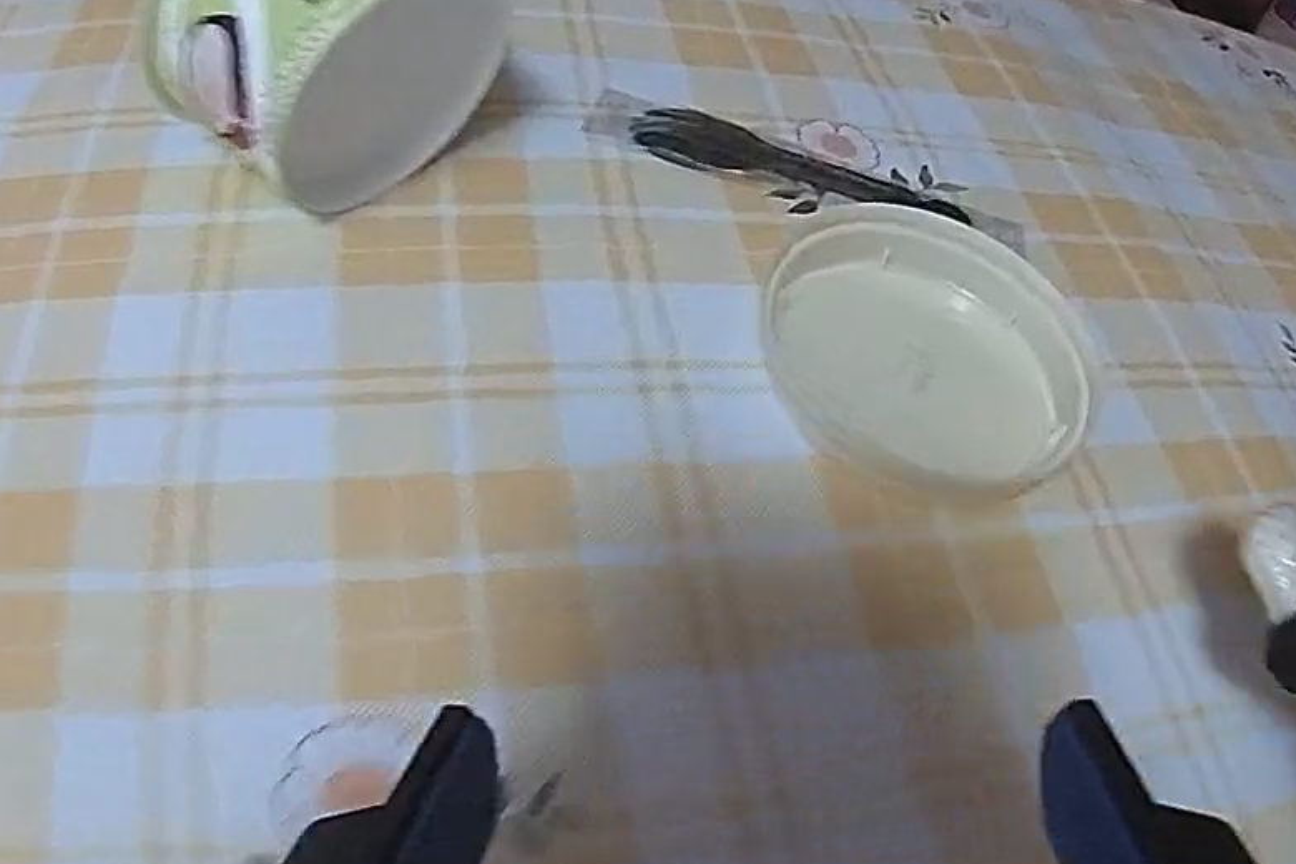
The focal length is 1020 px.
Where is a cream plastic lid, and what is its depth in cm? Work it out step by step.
Position in the image: (929, 371)
Edge pixels: (761, 296), (1091, 406)
Size in pixels = √((1091 − 761)² + (406 − 296)²) = 348 px
True size ≈ 9.1 cm
Distance from the camera = focal length × true size ÷ size in pixels = 1020 × 9.1 ÷ 348 = 26.7 cm
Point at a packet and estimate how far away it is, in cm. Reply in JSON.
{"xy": [1295, 557], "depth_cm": 19.2}
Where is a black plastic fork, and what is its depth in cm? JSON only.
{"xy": [771, 155], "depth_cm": 29.1}
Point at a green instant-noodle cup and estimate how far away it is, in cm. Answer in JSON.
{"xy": [323, 22], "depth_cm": 18.4}
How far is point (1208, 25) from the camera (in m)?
0.507
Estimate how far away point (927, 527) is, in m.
0.229
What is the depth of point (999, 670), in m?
0.210
